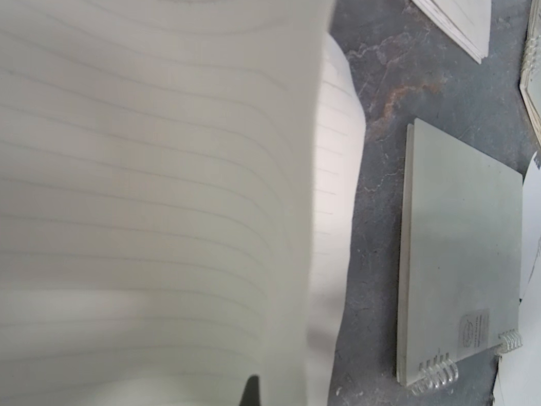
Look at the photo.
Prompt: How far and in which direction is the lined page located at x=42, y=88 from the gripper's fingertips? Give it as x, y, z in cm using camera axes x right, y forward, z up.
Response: -5.7, -0.7, 7.8

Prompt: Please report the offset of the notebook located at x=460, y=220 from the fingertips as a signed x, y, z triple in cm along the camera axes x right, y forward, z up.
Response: 14.6, 16.1, 3.8

